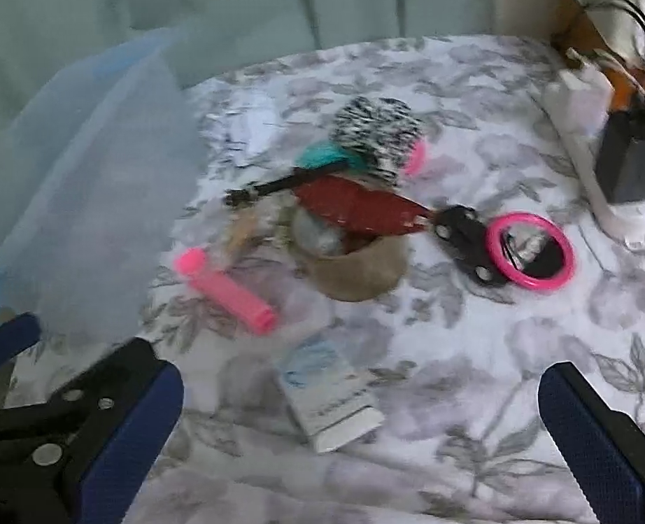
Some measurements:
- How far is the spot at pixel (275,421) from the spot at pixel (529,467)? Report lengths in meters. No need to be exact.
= 0.17
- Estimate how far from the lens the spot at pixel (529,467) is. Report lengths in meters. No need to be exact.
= 0.21
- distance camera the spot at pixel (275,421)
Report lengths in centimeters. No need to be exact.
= 28
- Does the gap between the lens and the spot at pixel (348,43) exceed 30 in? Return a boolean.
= False
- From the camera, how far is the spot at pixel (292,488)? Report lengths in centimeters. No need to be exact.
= 23
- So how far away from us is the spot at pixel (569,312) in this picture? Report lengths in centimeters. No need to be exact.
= 26
